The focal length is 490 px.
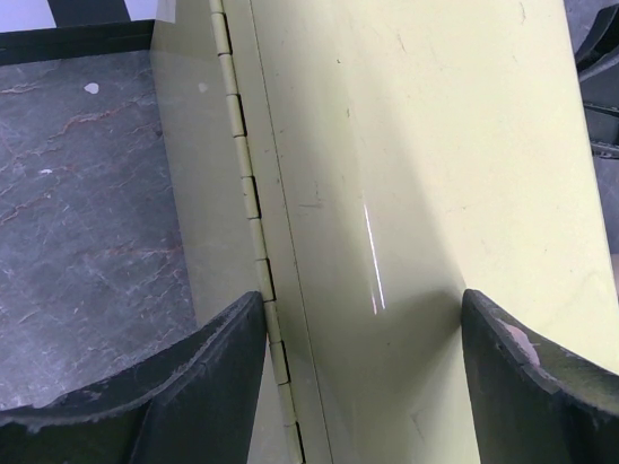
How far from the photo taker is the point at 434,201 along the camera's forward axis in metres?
0.147

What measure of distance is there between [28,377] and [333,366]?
20.9cm

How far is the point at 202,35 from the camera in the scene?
0.621ft

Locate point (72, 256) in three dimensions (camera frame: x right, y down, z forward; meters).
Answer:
(-0.131, 0.014, 0.289)

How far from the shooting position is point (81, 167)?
29.5cm

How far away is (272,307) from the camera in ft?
0.530

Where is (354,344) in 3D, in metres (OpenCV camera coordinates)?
(0.013, 0.032, 0.138)

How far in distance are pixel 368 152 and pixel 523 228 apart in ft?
0.202

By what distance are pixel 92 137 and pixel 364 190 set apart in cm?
21.6

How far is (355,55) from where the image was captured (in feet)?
0.468

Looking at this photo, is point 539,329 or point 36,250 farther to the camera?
point 36,250

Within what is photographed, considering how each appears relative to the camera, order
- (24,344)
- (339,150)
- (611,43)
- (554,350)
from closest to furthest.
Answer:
(554,350), (339,150), (24,344), (611,43)

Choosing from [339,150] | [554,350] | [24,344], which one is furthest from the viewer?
[24,344]

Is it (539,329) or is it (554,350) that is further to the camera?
(539,329)

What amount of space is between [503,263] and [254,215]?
8.4cm

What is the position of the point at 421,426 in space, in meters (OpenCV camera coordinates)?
(0.033, 0.057, 0.140)

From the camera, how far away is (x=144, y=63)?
313 millimetres

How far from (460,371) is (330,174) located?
7.2 cm

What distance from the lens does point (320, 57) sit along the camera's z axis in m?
0.140

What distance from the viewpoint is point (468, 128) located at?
153mm

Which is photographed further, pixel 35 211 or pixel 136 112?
pixel 136 112

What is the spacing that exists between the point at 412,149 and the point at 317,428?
0.297 feet

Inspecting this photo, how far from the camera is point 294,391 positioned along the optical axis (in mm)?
158
